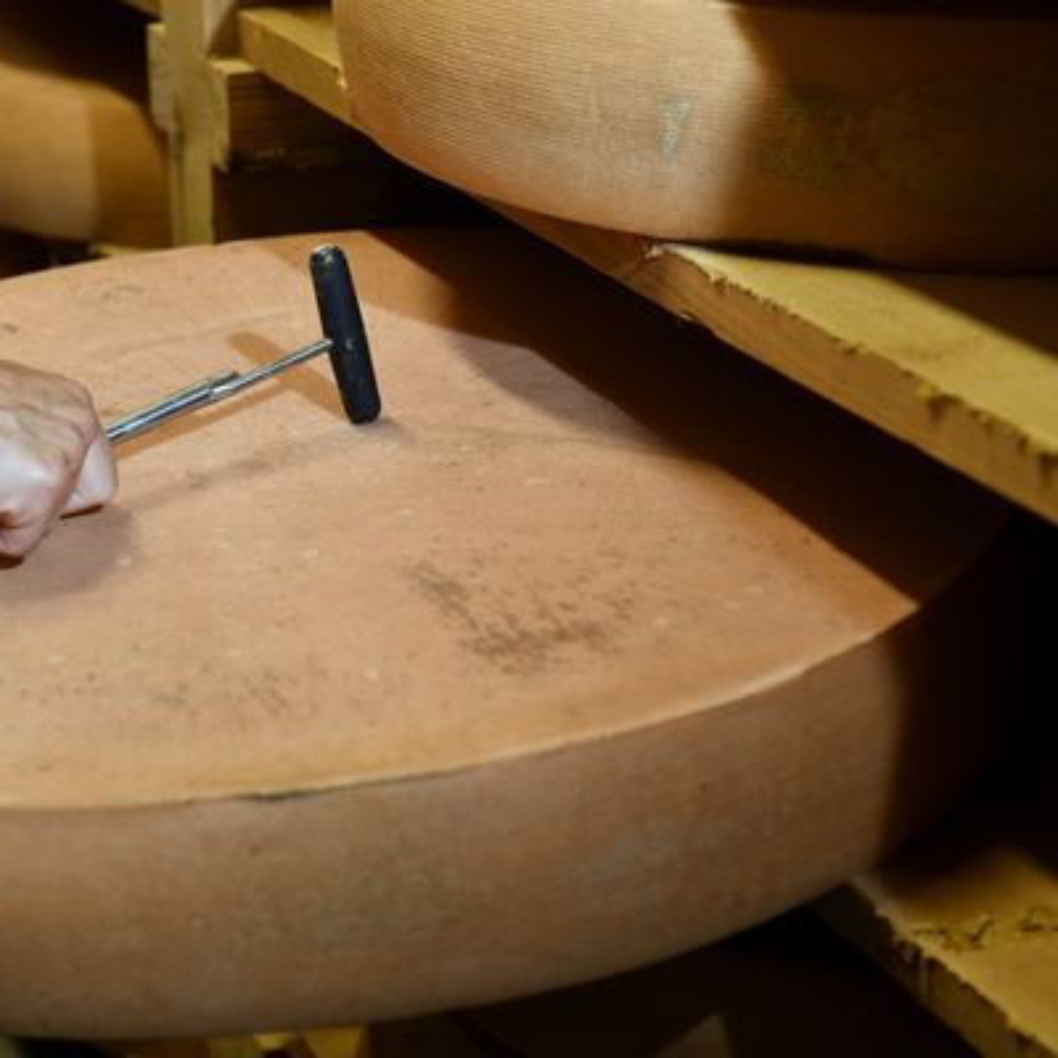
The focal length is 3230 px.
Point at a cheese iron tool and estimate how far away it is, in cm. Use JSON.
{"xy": [331, 342], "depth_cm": 145.6}
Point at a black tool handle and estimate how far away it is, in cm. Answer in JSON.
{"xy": [345, 334], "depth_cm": 145.1}
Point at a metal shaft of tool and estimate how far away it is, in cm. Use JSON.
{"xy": [210, 392], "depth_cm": 145.2}
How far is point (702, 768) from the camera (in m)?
1.212
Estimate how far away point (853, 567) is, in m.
1.301
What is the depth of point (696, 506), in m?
1.351
